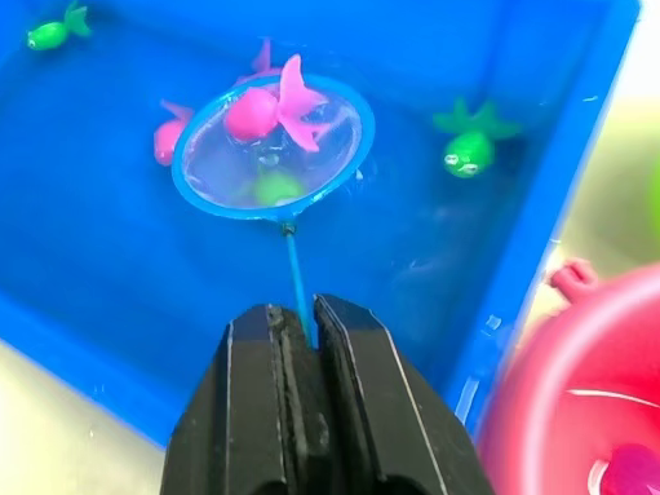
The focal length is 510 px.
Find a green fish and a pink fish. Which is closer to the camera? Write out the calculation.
Green fish: at (51, 35), depth ≈ 28.6 cm
Pink fish: at (260, 110), depth ≈ 19.4 cm
Compare the depths: 19.4 < 28.6
Answer: pink fish
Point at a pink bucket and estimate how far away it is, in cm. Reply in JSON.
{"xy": [541, 429], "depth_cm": 10.8}
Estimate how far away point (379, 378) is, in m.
0.065
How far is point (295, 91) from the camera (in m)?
0.195
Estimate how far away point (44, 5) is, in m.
0.286
